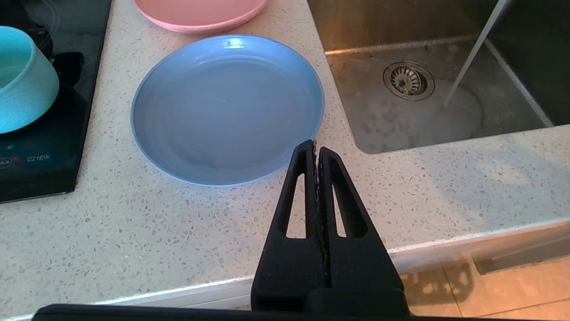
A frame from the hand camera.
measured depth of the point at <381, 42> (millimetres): 671
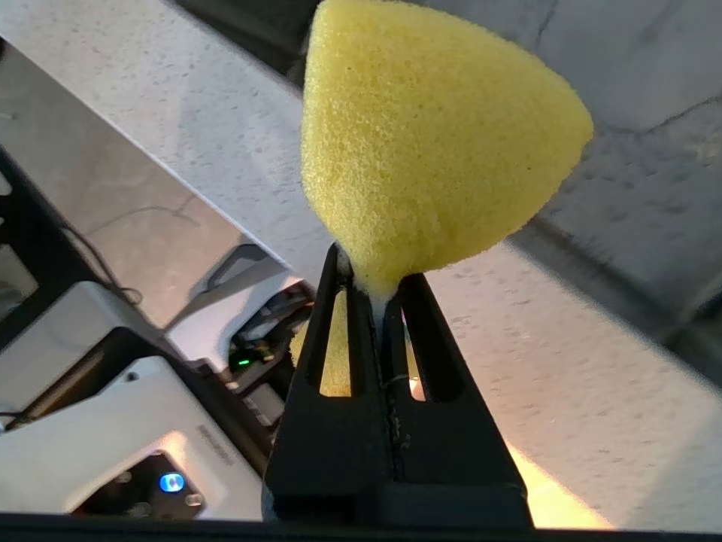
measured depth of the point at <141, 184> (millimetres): 1437
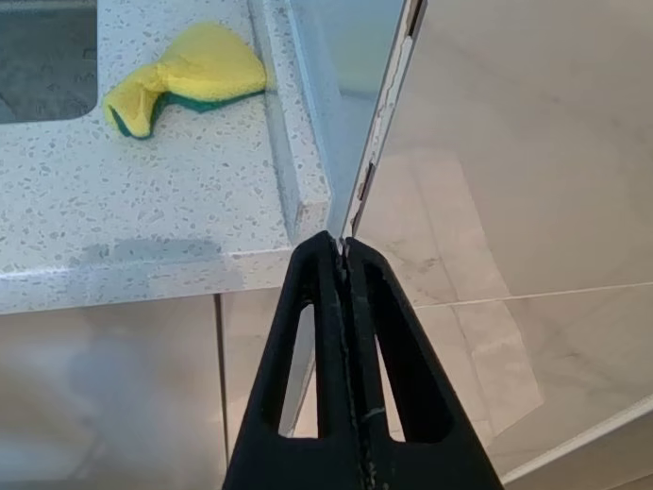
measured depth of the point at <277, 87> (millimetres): 337
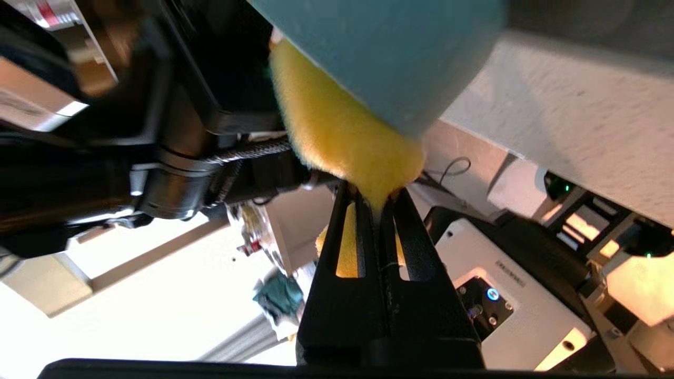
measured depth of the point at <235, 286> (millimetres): 3798
